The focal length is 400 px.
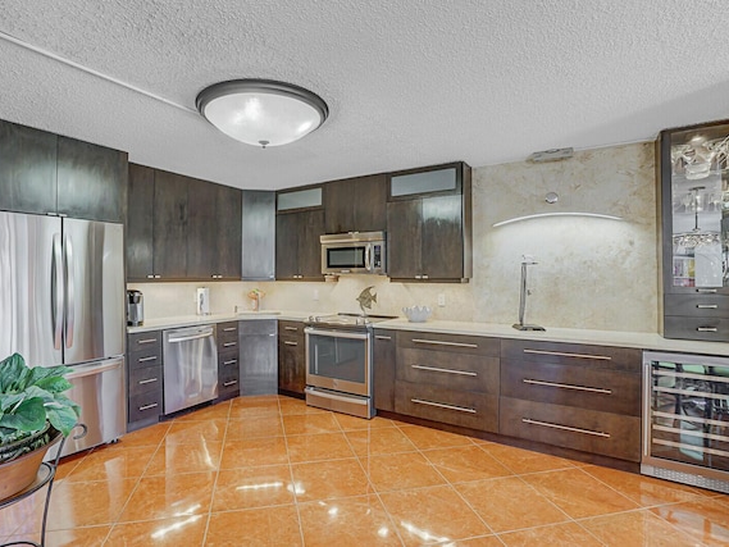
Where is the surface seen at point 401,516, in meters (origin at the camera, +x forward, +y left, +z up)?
(2.29, -0.21, -1.40)

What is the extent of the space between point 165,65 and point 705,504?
13.0ft

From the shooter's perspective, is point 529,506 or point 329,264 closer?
point 529,506

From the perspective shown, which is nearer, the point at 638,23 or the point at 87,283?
the point at 638,23

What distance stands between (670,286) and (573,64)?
1924 mm

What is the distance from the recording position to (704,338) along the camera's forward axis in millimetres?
2931

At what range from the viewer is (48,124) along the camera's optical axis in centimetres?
275

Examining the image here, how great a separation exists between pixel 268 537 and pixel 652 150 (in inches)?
154

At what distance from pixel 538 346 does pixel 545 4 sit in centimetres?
234

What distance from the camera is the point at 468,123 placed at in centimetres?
288

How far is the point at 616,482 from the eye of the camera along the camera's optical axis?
2743 mm

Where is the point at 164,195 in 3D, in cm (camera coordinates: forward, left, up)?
(399, 205, 80)

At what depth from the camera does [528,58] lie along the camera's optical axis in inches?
79.5

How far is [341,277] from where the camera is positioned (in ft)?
16.1

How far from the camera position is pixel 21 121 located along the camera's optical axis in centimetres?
267

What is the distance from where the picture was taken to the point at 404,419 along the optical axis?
3810mm

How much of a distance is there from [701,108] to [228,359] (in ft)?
14.9

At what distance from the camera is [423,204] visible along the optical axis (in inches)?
158

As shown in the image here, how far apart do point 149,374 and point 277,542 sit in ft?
7.21

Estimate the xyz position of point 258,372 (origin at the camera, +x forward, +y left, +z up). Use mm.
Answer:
(4541, 1234, -1140)

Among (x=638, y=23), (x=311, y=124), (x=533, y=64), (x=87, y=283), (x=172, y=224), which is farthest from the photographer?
(x=172, y=224)

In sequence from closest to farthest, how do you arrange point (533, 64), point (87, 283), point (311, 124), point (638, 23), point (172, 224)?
point (638, 23) → point (533, 64) → point (311, 124) → point (87, 283) → point (172, 224)

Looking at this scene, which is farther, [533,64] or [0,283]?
[0,283]
